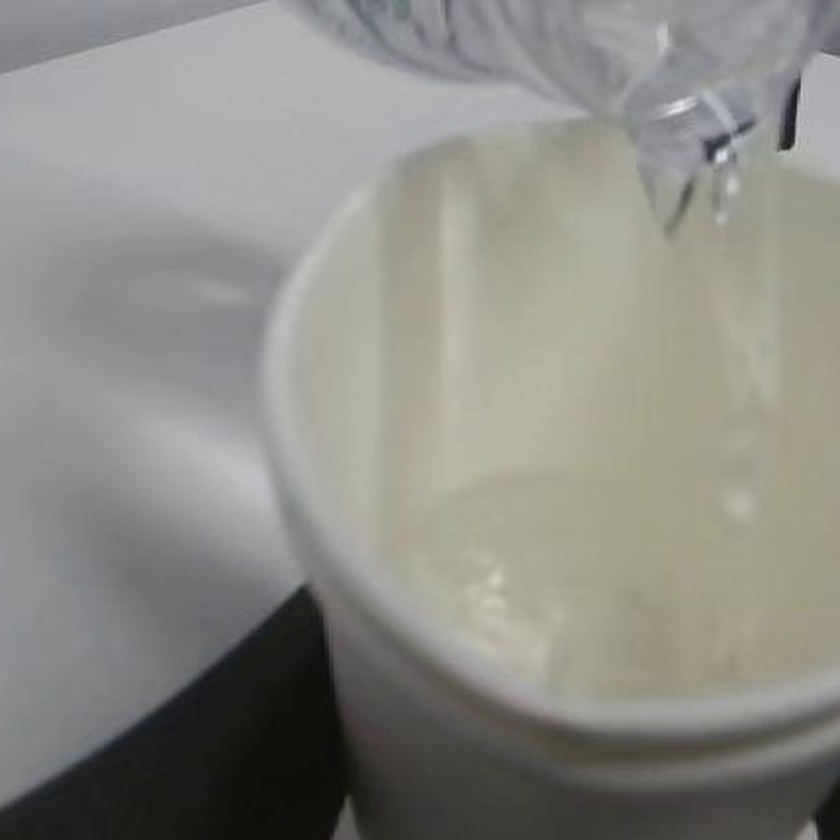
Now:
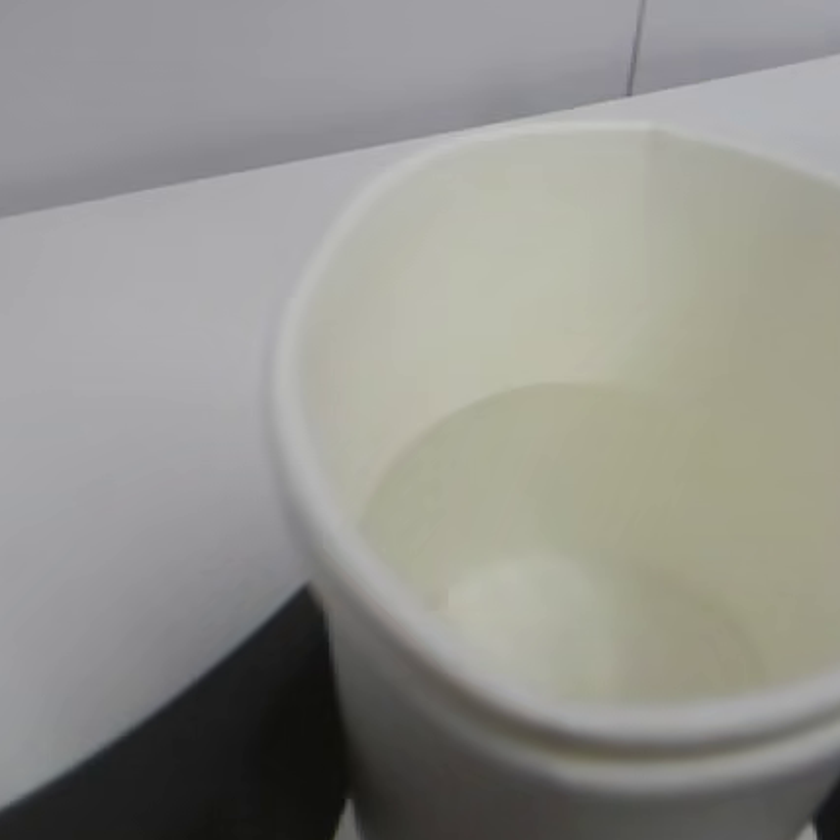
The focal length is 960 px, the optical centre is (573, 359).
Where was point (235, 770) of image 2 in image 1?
on the gripper
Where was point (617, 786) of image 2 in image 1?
moved
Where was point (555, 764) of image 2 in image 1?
moved
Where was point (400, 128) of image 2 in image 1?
out of view
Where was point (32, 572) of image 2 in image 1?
out of view
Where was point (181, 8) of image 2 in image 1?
out of view
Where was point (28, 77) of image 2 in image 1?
out of view
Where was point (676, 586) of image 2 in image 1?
out of view
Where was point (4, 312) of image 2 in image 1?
out of view
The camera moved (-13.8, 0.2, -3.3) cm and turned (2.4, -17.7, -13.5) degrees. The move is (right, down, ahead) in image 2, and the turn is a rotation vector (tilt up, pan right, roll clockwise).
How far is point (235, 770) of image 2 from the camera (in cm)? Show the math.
Same point in image 1: it moves with the camera, so can't triangulate
Estimated depth ≈ 7.7 cm
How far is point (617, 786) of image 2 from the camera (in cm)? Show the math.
Same point in image 1: it moved, so can't triangulate
Estimated depth ≈ 6.5 cm
